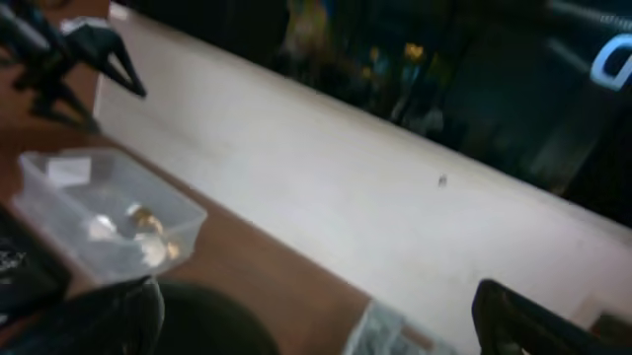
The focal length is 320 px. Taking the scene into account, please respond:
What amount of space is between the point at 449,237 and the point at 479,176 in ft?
0.479

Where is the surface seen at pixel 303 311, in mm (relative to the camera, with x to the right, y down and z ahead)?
(-20, 274, 653)

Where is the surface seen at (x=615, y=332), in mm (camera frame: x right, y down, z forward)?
(566, 292, 597)

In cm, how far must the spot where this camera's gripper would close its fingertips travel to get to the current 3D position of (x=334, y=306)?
66.2

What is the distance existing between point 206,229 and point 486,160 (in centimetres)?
66.3

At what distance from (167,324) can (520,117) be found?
0.764 meters

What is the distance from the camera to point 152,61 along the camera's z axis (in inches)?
36.55

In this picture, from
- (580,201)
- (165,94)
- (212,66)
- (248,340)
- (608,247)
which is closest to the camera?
(248,340)

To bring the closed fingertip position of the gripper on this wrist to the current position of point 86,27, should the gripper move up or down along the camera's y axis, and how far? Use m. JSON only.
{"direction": "up", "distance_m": 0.213}

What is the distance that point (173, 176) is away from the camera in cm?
95.8

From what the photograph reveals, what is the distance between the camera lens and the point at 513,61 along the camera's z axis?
25.49 inches

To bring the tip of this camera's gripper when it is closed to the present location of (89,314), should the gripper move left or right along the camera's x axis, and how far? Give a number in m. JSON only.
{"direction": "left", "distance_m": 0.048}

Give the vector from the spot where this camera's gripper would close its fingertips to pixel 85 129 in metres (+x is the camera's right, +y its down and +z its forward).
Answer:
(-0.315, -0.101, 0.344)

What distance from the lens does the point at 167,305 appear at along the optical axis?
0.536 meters

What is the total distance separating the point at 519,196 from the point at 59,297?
820mm

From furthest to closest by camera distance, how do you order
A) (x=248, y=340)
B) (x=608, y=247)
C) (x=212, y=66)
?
(x=212, y=66), (x=608, y=247), (x=248, y=340)

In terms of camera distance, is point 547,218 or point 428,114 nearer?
point 547,218

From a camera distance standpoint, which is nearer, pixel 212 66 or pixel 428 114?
pixel 428 114

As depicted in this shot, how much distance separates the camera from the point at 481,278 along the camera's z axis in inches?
27.03

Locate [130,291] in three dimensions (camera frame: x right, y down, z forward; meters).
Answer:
(-0.046, 0.029, 0.081)

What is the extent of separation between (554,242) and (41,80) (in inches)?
34.32

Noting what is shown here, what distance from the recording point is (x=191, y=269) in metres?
0.638

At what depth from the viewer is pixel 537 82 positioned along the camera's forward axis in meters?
0.636

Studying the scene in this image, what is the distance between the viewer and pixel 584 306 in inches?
24.46

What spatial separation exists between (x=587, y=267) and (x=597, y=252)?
0.034 metres

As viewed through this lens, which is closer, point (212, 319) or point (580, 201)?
point (212, 319)

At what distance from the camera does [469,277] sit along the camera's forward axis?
69.5cm
